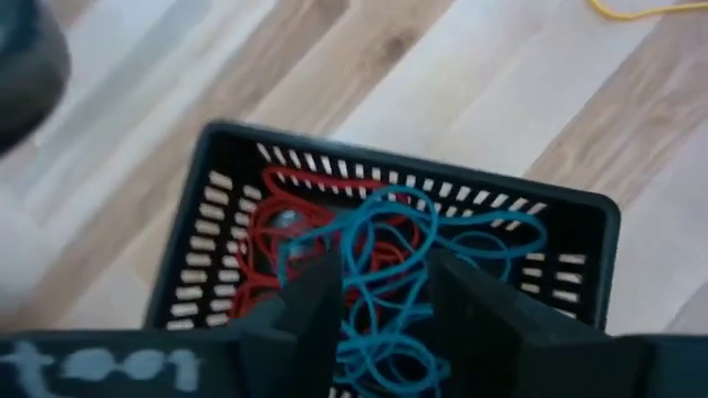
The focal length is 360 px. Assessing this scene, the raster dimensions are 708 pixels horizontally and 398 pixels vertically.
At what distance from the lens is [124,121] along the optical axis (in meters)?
0.207

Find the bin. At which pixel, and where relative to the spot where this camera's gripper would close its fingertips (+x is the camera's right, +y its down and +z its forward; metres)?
[222, 210], offset (-0.068, -0.016, 0.046)

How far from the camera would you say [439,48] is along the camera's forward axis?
192 millimetres

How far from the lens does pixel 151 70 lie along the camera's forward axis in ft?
0.689

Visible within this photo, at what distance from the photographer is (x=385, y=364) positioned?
6.41 inches

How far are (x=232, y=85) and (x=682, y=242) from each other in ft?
0.787

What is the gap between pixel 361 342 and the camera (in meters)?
0.155

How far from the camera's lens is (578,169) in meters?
0.174

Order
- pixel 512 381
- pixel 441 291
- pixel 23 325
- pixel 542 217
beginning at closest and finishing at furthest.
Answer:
pixel 512 381, pixel 441 291, pixel 542 217, pixel 23 325

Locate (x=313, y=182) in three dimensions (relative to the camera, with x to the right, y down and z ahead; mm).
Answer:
(-19, -9, 163)

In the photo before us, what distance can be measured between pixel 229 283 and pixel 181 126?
3.80 inches

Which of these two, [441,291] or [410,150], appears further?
[410,150]

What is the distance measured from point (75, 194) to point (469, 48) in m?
0.235

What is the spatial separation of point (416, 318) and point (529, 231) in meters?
0.063

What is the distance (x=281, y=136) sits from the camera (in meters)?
0.135

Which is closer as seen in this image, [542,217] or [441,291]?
[441,291]

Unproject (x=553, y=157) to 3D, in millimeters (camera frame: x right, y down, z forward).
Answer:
(98, -22, 177)

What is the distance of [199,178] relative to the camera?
0.140 m
